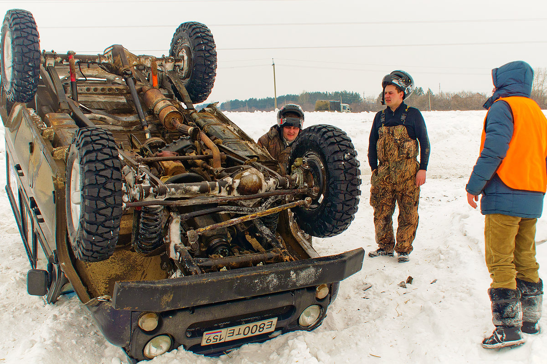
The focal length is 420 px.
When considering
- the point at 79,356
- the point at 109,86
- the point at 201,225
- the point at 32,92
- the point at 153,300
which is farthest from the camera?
the point at 109,86

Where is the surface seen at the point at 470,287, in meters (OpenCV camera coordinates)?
(1.72, 0.92, 3.65)

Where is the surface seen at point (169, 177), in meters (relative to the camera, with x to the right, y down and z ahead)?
(-0.94, -0.04, 3.77)

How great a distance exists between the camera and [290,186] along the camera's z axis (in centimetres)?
368

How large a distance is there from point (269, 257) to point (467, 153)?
9964mm

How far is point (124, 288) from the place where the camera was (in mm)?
2379

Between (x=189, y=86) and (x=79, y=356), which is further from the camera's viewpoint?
(x=189, y=86)

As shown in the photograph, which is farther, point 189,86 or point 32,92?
point 189,86

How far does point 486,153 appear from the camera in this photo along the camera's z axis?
9.29ft

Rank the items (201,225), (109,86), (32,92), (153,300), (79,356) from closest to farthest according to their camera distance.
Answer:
(153,300) < (79,356) < (201,225) < (32,92) < (109,86)

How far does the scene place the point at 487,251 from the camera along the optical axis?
298 cm

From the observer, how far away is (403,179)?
4555mm

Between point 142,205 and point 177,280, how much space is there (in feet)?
2.08

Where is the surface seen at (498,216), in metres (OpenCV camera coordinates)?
(1.56, 0.24, 2.89)

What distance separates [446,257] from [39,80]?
15.9 feet

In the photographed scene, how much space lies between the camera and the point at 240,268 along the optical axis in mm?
2885

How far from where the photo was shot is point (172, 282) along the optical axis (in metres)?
2.53

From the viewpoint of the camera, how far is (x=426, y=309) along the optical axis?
3.46 meters

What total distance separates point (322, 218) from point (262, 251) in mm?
578

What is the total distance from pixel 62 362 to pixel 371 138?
3721mm

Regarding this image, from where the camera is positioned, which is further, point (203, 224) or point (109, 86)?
point (109, 86)

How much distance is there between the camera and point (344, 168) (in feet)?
11.2

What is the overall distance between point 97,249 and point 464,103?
112 ft
